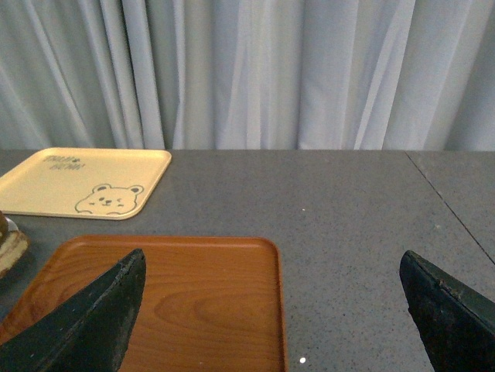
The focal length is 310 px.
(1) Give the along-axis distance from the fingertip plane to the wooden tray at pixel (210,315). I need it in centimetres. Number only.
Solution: 15.3
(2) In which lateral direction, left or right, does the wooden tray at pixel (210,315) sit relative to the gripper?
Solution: left
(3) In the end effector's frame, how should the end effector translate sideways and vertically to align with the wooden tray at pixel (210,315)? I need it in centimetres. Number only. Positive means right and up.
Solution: -5.0, -22.6
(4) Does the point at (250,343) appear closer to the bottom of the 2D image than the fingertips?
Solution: yes
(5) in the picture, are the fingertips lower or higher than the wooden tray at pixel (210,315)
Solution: higher
